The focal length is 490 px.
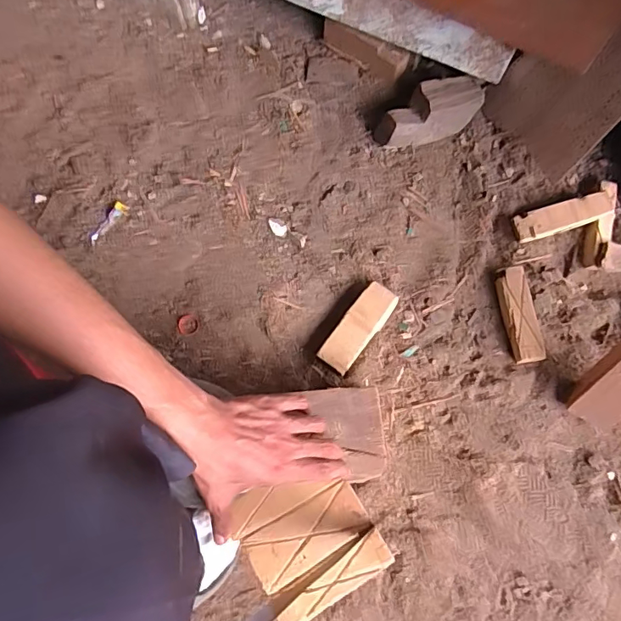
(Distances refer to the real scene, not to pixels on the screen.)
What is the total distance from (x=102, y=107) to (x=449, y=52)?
1.618 ft

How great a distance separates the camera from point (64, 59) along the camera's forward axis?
2.356 ft

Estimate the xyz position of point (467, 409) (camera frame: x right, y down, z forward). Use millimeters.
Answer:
(200, 127, 625)

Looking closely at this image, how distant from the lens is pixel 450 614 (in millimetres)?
564

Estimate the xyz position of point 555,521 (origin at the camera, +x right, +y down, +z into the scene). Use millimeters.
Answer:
(295, 254, 589)

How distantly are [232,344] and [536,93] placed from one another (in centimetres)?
52.4

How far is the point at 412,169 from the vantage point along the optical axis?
2.317 ft

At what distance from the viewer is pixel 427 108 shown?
26.16 inches

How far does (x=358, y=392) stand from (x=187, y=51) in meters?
0.56

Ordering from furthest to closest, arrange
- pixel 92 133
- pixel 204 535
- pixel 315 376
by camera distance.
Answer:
pixel 92 133 → pixel 315 376 → pixel 204 535

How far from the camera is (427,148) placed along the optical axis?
0.71 metres

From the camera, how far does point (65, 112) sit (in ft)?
2.31

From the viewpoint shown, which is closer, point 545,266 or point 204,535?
point 204,535

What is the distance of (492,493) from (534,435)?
92mm

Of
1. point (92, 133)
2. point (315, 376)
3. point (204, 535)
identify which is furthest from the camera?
point (92, 133)

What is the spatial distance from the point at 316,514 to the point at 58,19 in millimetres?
782

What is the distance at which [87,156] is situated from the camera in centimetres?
68.7

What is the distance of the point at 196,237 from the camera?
2.206 feet

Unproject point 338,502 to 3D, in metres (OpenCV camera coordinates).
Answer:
(0.028, 0.195, 0.495)

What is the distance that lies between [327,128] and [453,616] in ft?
2.14

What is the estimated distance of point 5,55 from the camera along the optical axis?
2.317 ft
